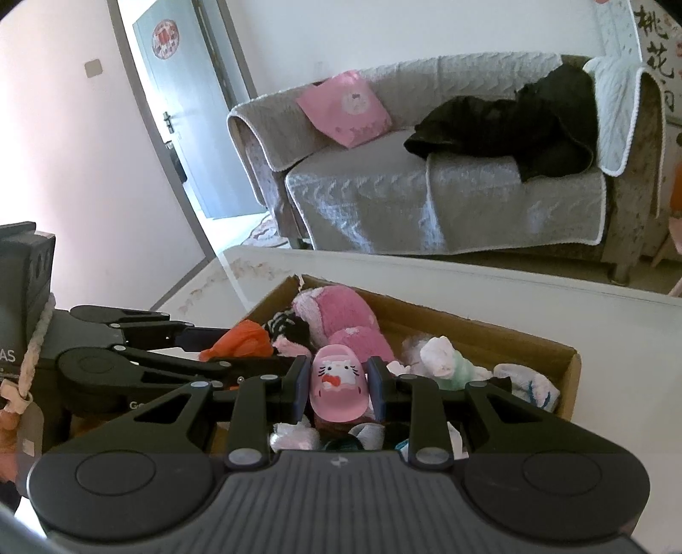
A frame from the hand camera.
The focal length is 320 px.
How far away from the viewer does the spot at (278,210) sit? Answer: 143.8 cm
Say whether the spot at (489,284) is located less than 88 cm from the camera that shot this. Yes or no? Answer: yes
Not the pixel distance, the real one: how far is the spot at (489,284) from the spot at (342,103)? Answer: 128.3 cm
